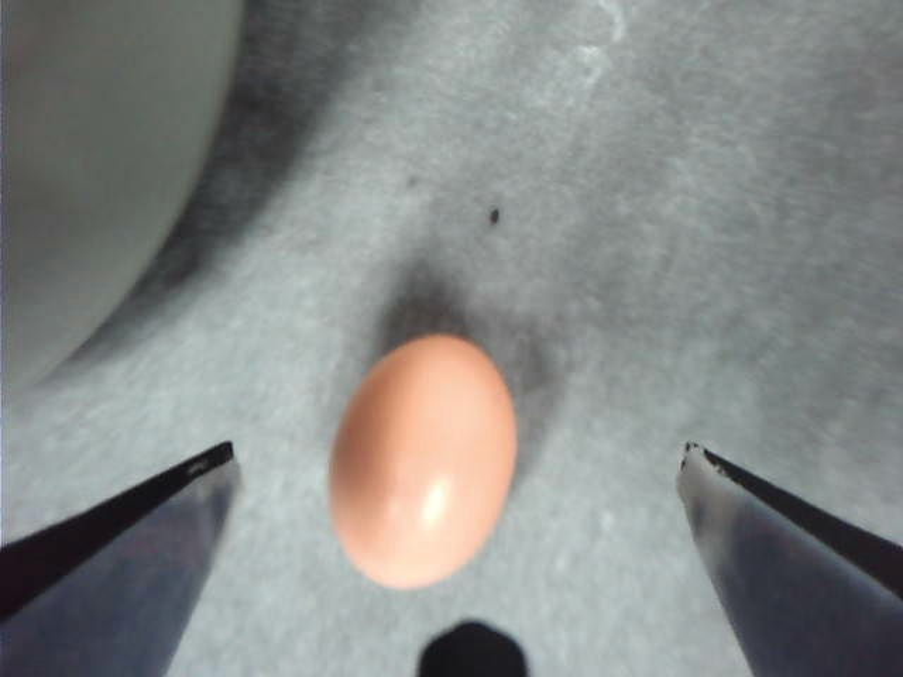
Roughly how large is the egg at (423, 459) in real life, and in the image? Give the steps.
Physical size ≈ 6.0 cm
Edge pixels: (382, 585), (463, 340)
Size in the image = √((463 − 382)² + (585 − 340)²) = 258 px
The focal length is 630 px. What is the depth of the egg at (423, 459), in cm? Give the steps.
Distance from the camera = focal length × physical size ÷ size in the image = 630 × 6.0 ÷ 258 = 14.7 cm
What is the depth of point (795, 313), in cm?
16.6
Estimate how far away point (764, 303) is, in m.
0.167
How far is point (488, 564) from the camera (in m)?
0.175
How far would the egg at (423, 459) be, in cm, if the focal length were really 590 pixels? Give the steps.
Distance from the camera = focal length × physical size ÷ size in the image = 590 × 6.0 ÷ 258 = 13.7 cm
